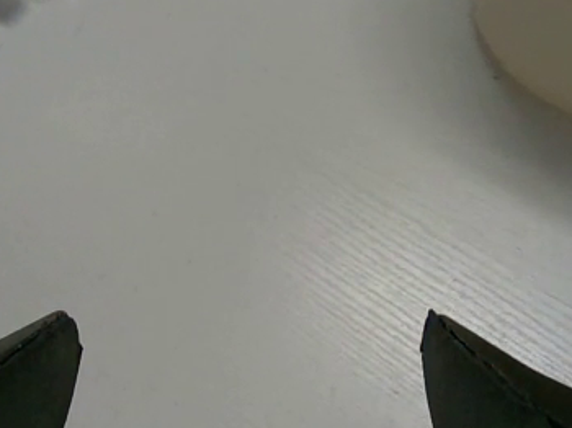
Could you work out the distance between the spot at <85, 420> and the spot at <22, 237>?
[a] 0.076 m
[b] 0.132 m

[b]

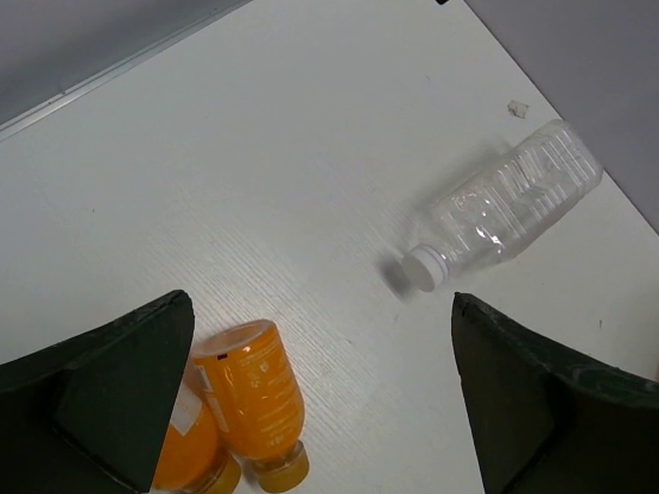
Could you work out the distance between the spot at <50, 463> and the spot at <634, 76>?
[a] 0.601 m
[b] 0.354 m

[a]

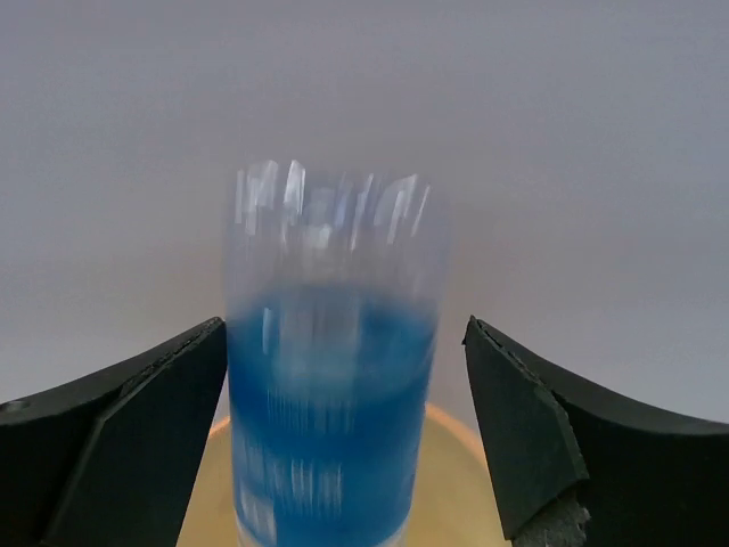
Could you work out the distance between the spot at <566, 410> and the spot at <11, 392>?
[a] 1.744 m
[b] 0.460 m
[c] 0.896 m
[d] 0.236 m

[b]

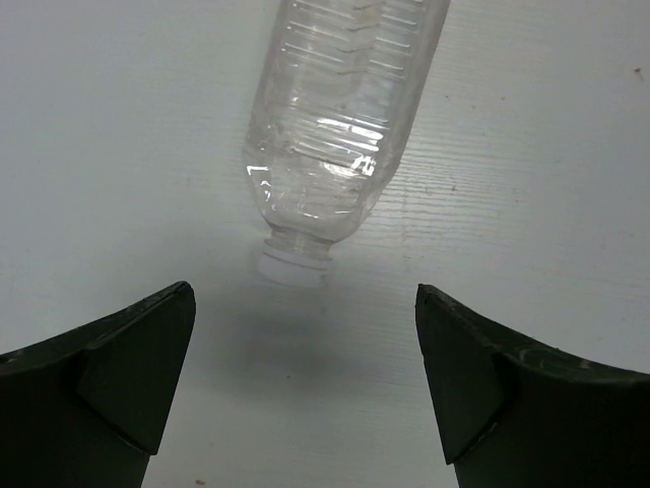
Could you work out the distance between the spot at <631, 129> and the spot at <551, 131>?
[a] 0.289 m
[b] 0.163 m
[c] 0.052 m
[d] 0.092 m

[c]

